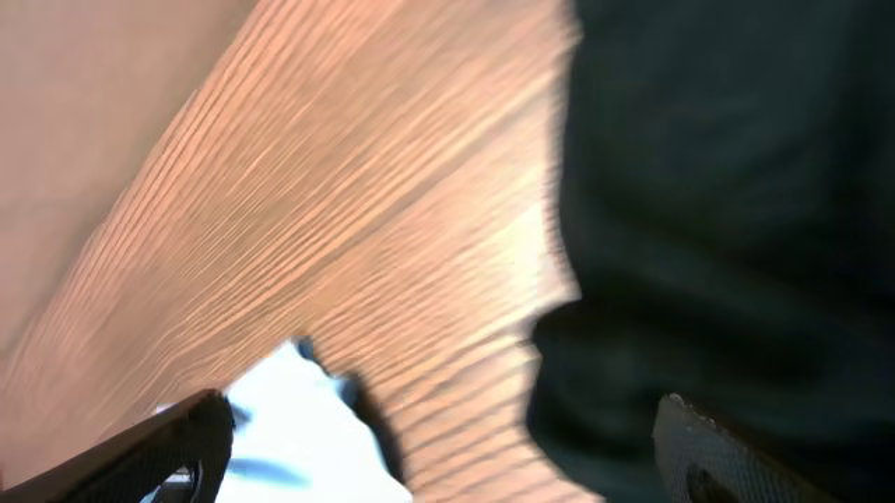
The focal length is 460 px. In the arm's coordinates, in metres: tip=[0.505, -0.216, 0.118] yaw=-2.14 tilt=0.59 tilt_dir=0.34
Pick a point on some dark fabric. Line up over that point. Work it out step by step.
Dark fabric: at (729, 173)
Spot straight below the gripper: (562, 318)
Error right in the picture ≈ 0.055 m
Error up in the picture ≈ 0.057 m
Picture right, in the arm's axes = (cos(yaw), sin(yaw)) = (cos(-2.14), sin(-2.14)) = (-0.539, -0.842)
Picture up, in the arm's axes = (-sin(yaw), cos(yaw)) = (0.842, -0.539)
Move = error right × picture right + error up × picture up = 0.055 × (-0.539, -0.842) + 0.057 × (0.842, -0.539) = (0.018, -0.077) m
New position = tip + move = (0.505, -0.216) + (0.018, -0.077) = (0.523, -0.293) m
Length of the move = √(0.018² + (-0.077)²) = 0.079 m
Lined up already (within 0.02 m)? 0.079 ≥ 0.02, so no
